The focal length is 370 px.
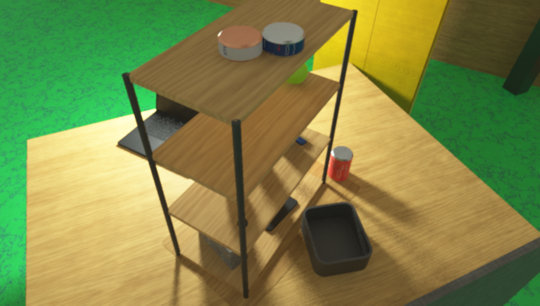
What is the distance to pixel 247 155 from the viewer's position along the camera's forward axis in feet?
2.669

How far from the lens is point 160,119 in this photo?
151.9 centimetres

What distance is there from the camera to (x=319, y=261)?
1.014m

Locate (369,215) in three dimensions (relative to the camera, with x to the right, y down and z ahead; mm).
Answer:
(324, 204, 1214)

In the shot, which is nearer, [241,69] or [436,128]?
[241,69]

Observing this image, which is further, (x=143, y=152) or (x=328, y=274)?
(x=143, y=152)

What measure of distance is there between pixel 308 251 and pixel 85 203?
742mm

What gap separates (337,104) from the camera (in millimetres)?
1060

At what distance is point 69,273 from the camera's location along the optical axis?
105.2cm

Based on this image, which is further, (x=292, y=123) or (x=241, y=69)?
(x=292, y=123)

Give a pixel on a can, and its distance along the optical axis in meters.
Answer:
[340, 163], 1.248 meters

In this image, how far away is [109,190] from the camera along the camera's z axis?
1268 millimetres

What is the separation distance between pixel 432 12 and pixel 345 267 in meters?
1.150

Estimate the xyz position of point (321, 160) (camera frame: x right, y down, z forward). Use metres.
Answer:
(0.191, 0.030, 1.386)

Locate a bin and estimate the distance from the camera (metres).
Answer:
[335, 239], 1.144 metres

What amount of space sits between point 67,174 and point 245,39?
0.952 metres

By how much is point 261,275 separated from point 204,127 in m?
0.465

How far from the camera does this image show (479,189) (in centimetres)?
130.2

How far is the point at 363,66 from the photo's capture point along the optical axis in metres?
1.876
